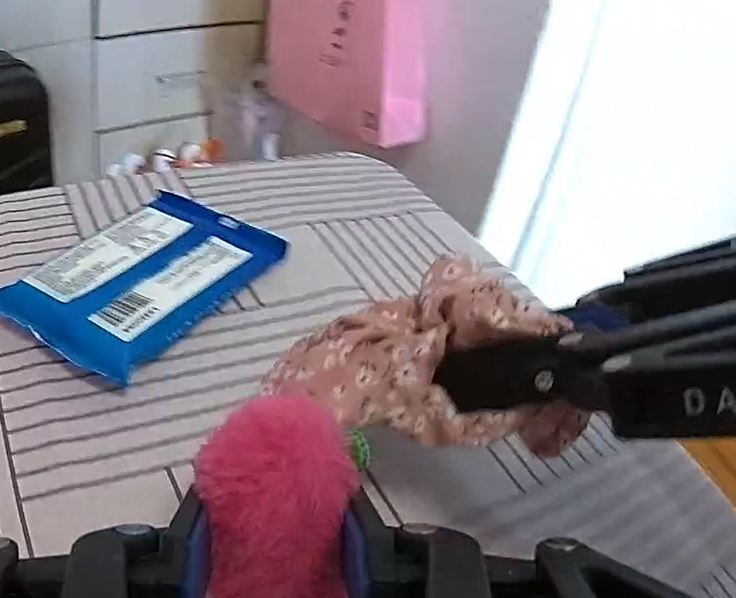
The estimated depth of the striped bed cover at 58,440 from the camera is twenty-two centimetres.
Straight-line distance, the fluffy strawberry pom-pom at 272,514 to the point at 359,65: eighty-six centimetres.
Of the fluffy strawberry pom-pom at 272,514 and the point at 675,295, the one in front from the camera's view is the fluffy strawberry pom-pom at 272,514.
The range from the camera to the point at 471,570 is nine centimetres.
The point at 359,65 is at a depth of ninety centimetres.
